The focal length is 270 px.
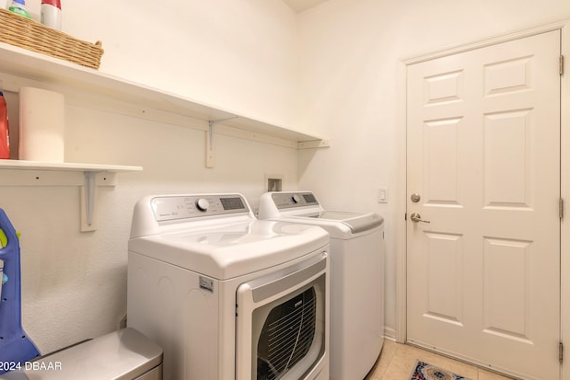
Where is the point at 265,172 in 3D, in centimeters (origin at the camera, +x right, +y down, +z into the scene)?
(-16, -15, 222)

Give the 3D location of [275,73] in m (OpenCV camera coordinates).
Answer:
(-0.08, -1.03, 2.35)

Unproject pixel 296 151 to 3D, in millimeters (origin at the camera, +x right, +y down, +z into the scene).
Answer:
(104, -377, 2591)

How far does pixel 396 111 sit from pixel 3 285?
2328mm

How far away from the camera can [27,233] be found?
105 centimetres

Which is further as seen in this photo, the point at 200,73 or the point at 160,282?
the point at 200,73

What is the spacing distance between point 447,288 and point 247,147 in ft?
5.75

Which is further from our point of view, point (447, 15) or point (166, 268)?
point (447, 15)

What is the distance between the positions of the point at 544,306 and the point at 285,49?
2667 mm

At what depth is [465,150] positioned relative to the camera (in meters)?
1.83

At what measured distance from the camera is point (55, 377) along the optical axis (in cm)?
76

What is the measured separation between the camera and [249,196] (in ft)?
6.77

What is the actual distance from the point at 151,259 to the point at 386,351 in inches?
70.0

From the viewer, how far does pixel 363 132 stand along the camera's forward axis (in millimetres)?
2226

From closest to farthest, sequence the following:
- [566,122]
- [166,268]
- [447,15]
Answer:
[166,268] → [566,122] → [447,15]

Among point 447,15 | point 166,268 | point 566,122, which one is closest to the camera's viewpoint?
point 166,268

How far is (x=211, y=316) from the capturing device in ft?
2.68

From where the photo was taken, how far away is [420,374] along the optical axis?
1.70 meters

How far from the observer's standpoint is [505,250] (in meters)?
1.72

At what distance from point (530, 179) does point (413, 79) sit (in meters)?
1.00

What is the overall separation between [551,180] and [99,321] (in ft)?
8.37

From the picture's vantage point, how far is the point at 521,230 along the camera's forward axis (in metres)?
1.67

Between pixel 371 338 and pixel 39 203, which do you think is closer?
pixel 39 203
